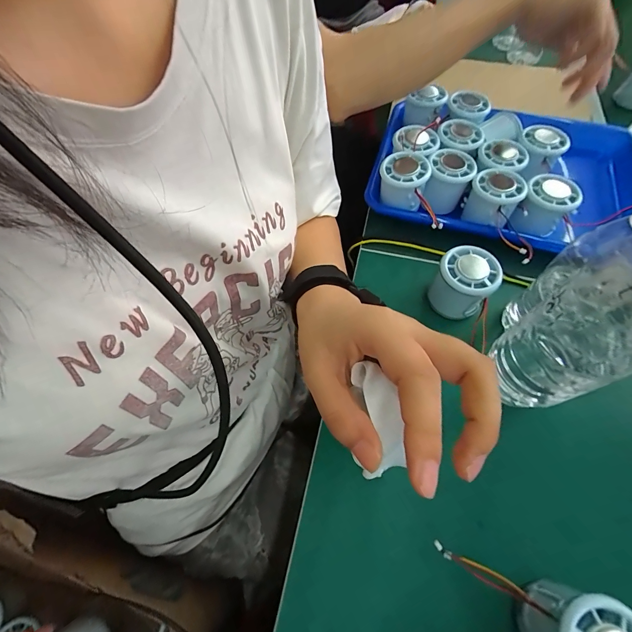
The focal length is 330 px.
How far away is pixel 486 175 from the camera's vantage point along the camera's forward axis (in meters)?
0.373

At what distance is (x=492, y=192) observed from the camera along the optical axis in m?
0.355

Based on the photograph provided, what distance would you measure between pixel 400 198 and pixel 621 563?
0.395m

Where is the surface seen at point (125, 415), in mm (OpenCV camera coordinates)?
(-106, 56, 182)

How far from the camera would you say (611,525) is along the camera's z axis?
0.288 m

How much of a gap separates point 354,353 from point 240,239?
0.107m

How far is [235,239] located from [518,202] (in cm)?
32.5

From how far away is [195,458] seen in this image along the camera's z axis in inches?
12.85

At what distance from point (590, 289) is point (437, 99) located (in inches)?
13.45

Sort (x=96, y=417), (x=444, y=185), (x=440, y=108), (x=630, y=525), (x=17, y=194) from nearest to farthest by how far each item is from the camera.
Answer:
(x=17, y=194) → (x=96, y=417) → (x=630, y=525) → (x=444, y=185) → (x=440, y=108)

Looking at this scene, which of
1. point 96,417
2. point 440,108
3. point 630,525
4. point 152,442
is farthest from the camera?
point 440,108

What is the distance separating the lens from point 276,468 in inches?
17.43

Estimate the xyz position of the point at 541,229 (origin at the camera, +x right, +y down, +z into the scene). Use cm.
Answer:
(26.3, -10.0, 38.2)

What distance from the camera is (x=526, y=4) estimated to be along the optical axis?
1.111 feet

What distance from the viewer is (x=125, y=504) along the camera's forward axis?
1.138 feet

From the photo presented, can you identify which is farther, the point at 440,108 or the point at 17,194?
the point at 440,108

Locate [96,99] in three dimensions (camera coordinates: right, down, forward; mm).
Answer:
(-88, -87, 131)

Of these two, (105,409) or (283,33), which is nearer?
(105,409)

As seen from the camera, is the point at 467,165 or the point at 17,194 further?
the point at 467,165

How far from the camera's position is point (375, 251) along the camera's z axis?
1.307 ft

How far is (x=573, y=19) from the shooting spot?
12.78 inches

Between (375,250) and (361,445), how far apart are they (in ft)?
0.929

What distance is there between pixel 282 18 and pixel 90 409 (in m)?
0.265
